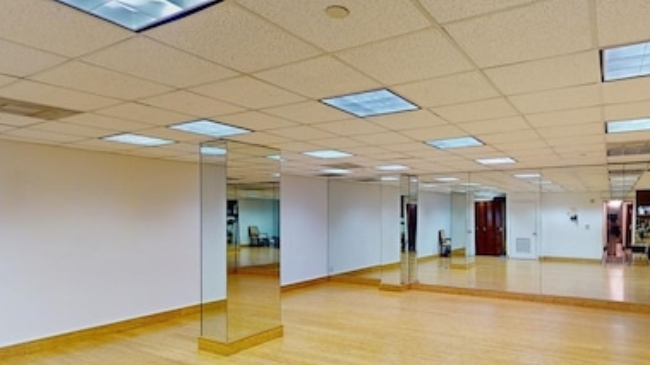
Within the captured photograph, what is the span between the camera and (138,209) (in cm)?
668

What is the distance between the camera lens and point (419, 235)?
30.0 ft

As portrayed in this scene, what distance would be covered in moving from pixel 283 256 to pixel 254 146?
4.04 meters

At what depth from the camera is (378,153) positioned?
19.4 feet

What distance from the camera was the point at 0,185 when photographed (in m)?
5.48

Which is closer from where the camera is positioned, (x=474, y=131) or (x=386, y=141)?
(x=474, y=131)

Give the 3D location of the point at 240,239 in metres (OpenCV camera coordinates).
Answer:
(-1.20, 0.89, 6.37)

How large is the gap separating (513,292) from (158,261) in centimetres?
639

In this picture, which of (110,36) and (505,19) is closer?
(505,19)

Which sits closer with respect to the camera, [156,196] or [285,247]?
[156,196]

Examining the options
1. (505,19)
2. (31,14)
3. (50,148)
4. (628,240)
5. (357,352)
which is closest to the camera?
(505,19)

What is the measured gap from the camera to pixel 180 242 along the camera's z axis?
718 cm

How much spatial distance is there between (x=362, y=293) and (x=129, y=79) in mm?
6597

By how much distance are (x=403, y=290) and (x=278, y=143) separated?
4949 millimetres

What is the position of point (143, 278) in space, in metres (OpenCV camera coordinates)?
(-2.71, 1.52, 6.67)

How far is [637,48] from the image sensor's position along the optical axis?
6.83ft

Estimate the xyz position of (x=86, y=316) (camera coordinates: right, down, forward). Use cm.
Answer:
(-318, 187, 603)

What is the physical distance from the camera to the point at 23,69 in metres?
2.90

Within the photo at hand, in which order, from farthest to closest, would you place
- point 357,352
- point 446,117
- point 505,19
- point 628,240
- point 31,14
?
point 628,240 → point 357,352 → point 446,117 → point 31,14 → point 505,19

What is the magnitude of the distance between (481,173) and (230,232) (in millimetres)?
4922

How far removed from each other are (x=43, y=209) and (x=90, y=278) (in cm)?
109

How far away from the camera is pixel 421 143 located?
501 cm

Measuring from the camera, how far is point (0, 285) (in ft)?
17.7
